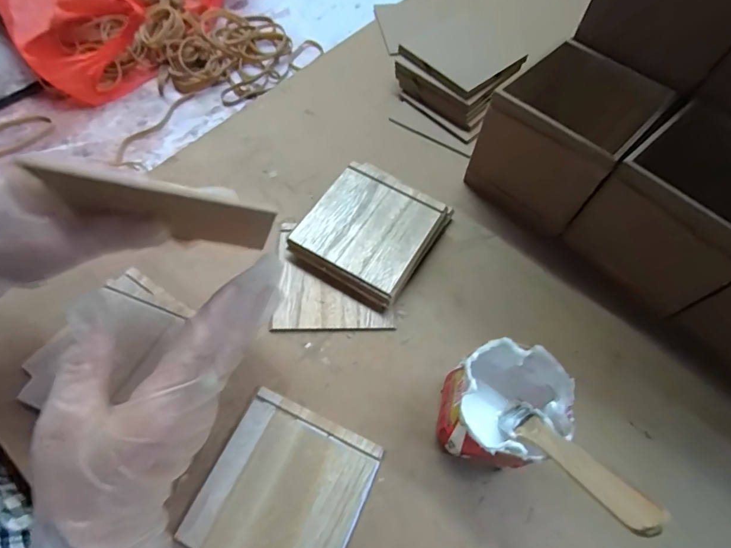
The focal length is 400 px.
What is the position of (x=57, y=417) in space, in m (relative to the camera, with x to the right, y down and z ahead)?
(-0.146, 0.068, 0.188)

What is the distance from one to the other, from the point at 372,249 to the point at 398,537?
0.22 m

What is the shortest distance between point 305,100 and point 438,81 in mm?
154

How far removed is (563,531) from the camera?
26.9 cm

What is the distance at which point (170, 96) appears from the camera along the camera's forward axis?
47.0cm

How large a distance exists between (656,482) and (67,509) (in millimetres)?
361

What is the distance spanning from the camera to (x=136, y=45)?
1.545 feet

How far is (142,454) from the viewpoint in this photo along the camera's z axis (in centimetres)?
18.9

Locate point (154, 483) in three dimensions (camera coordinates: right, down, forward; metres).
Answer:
(-0.106, 0.105, 0.199)

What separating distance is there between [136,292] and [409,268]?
234 mm

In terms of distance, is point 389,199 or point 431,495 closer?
point 431,495

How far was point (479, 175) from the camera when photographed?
40.7 cm

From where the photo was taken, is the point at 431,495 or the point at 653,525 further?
the point at 431,495

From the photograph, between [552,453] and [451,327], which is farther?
[451,327]

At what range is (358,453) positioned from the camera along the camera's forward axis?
0.29m

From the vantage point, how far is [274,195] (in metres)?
0.40

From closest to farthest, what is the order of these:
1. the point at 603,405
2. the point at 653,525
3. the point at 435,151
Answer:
the point at 653,525 < the point at 603,405 < the point at 435,151

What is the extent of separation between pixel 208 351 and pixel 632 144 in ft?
1.08

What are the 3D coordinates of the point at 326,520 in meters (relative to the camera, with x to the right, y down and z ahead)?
(-0.026, 0.166, 0.267)

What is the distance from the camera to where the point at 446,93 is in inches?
17.26

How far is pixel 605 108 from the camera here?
371 millimetres

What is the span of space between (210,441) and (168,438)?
0.11 metres

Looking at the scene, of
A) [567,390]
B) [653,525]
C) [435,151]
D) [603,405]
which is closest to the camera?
[653,525]
